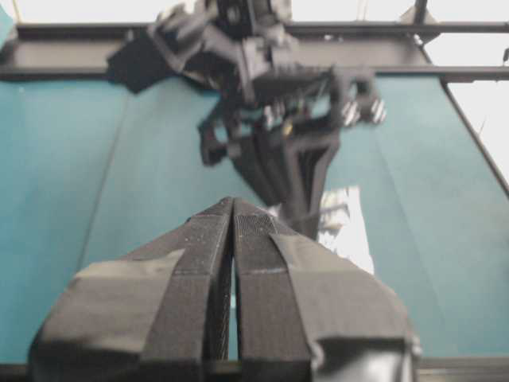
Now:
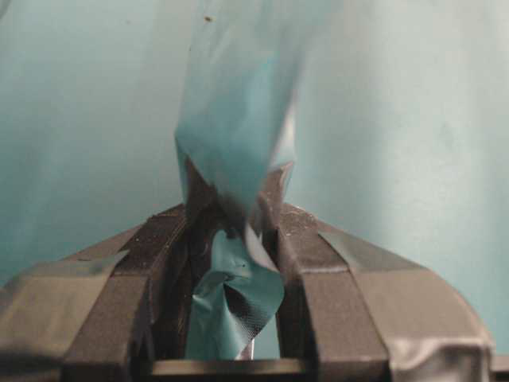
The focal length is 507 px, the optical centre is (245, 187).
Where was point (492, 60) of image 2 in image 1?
[326, 214]
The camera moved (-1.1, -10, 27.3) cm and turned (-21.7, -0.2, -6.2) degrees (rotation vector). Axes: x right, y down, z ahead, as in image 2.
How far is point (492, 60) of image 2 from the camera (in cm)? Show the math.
In image 1: (326, 214)
Lens distortion: small
With the camera's turn undone = (326, 214) rotated by (21.7, 0.2, 6.2) degrees = (339, 26)
Parallax in x = 339 − 492 = -153 px
Pixels from centre = 339 − 245 = 94 px
Depth = (focal length × move right − pixels from centre × move ahead) / parallax = (507 × (-1.1) − 94 × 27.3) / (-153) = (-557.7 − 2566.2) / (-153) = -3123.9 / (-153) = 20.4 cm
